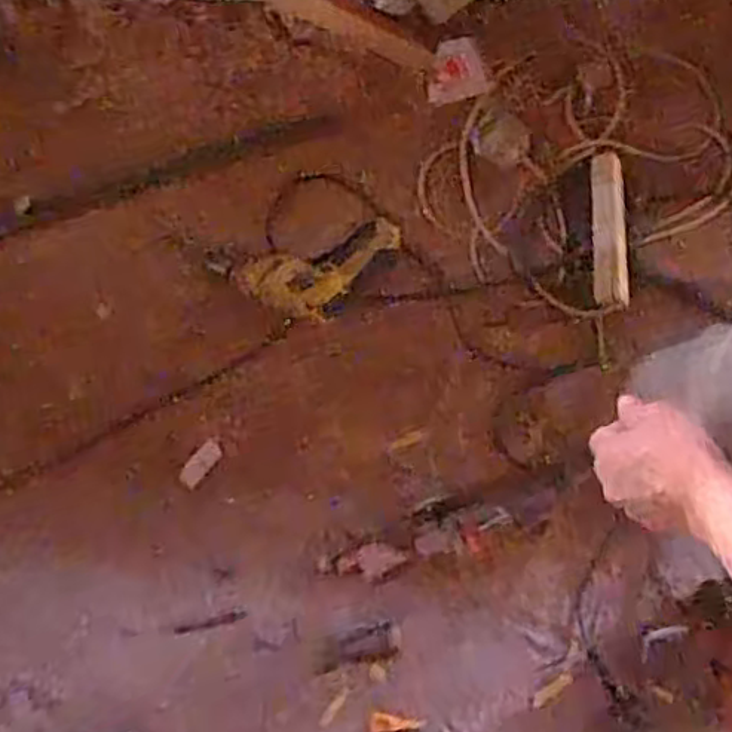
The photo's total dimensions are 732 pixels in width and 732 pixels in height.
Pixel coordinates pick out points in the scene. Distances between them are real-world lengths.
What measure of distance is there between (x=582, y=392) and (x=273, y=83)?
27.21 inches

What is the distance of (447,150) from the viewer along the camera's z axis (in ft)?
4.569

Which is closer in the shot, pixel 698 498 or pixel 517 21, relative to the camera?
pixel 698 498

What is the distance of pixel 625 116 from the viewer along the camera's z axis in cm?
132.6

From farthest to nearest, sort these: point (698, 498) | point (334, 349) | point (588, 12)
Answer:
point (334, 349), point (588, 12), point (698, 498)

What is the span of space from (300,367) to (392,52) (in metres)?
0.510

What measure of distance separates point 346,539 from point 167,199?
1.943 feet

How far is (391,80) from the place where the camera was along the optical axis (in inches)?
53.93

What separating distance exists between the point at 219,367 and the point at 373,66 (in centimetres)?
52.7

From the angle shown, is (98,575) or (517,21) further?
(98,575)

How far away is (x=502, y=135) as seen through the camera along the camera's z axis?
1373 millimetres

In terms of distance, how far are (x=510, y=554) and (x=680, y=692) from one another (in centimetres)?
30.4

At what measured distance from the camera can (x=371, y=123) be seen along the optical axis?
1.411 m

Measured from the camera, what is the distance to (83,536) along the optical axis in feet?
4.997

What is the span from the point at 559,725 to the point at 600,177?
803 mm

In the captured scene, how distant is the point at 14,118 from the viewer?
1399 millimetres

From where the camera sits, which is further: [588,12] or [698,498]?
[588,12]

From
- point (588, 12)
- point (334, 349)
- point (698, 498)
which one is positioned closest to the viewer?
point (698, 498)

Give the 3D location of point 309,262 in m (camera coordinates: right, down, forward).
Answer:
(-0.084, -0.177, 1.483)

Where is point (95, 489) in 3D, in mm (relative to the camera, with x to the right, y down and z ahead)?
(-381, 163, 1510)

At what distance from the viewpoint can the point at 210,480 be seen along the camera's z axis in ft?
4.879

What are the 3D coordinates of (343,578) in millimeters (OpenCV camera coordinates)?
(-16, 305, 1460)

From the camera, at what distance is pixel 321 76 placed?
4.548ft
